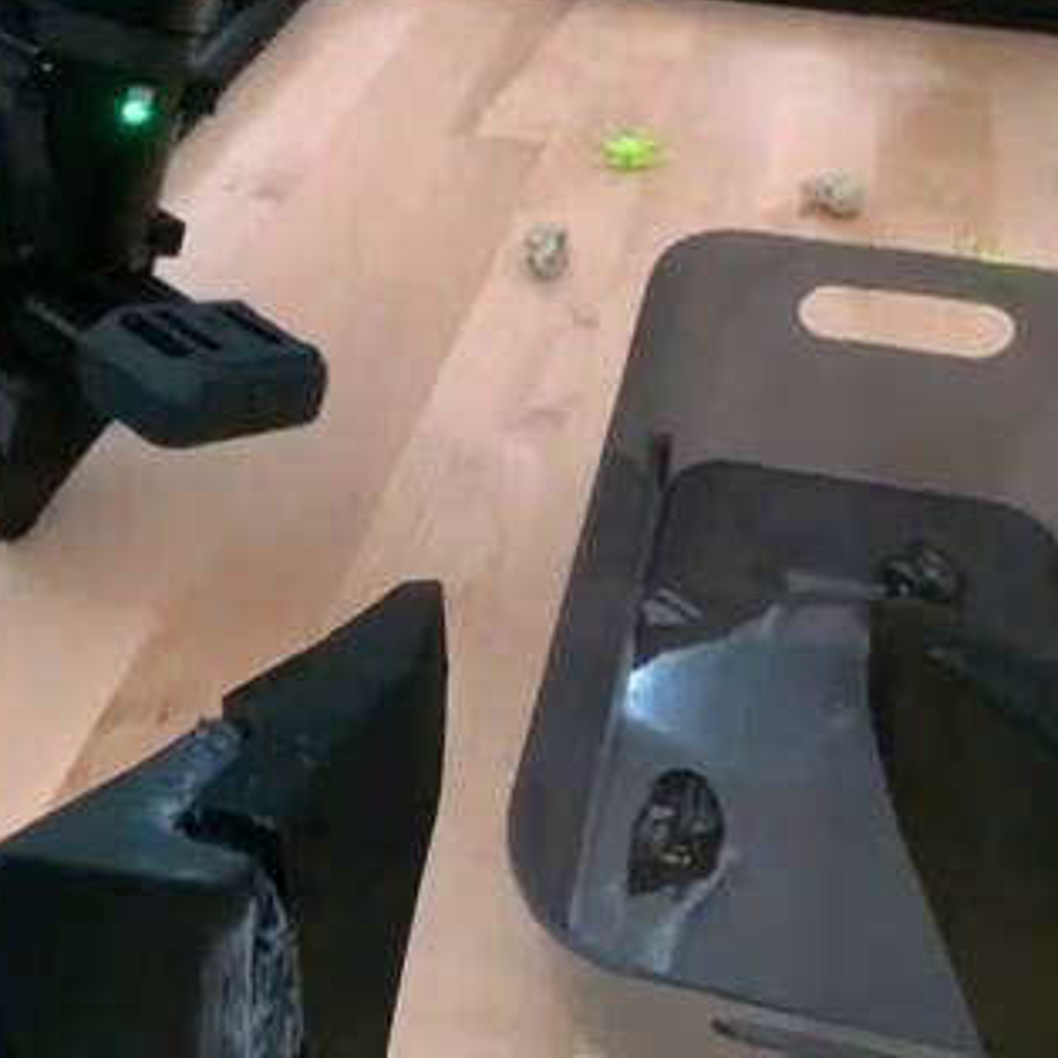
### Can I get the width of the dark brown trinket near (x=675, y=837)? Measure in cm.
2.1 cm

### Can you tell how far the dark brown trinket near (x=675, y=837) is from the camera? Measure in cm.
25.8 cm

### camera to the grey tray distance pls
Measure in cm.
33.9 cm

